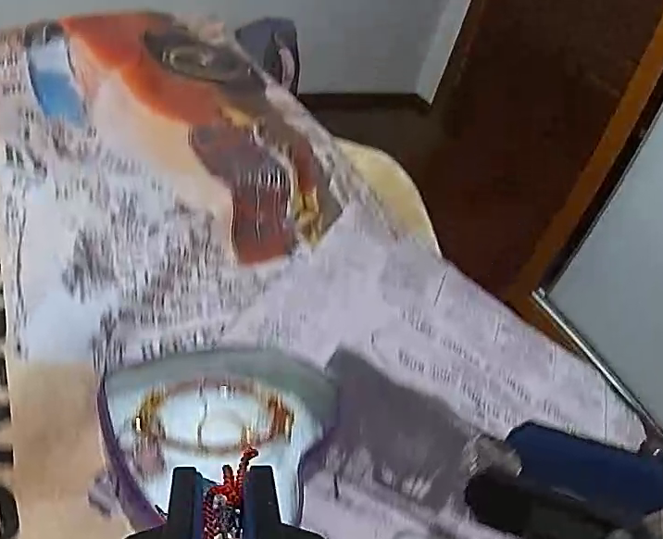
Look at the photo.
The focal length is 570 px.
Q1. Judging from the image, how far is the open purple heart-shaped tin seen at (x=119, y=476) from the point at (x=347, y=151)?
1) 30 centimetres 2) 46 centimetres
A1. 2

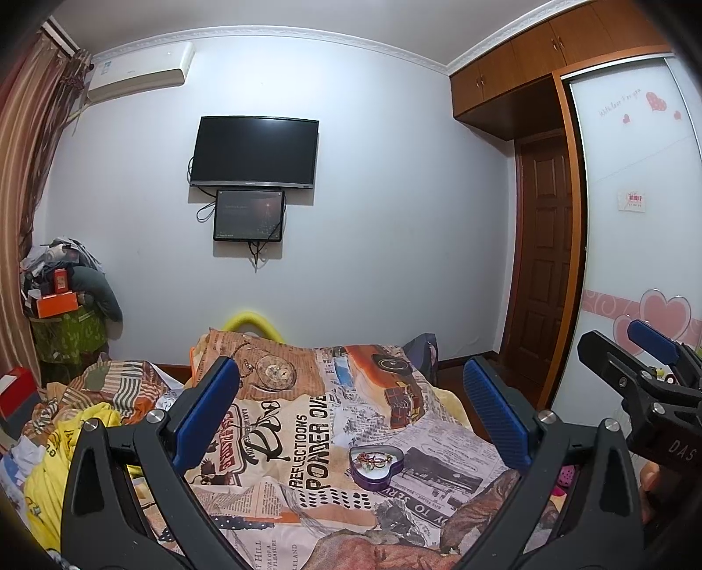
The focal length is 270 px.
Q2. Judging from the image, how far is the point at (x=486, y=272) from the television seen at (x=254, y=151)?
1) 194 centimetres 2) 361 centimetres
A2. 1

